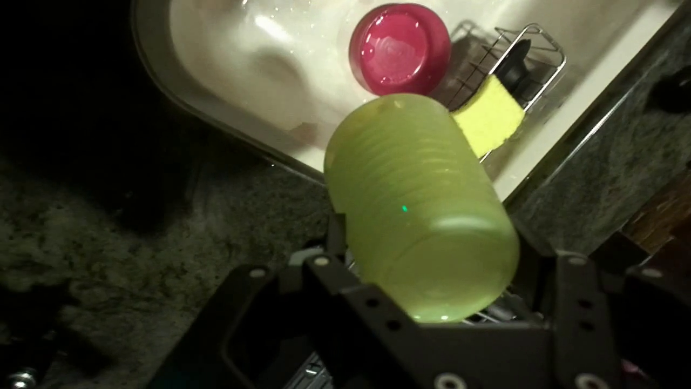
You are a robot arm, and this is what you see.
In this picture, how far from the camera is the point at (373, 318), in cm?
9.0 cm
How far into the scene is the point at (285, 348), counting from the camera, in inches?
13.3 in
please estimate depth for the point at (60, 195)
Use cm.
33.1 cm
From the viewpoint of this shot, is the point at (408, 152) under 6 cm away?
Nope
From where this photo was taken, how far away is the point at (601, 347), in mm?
80 mm
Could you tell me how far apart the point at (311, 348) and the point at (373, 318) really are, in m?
0.243 m
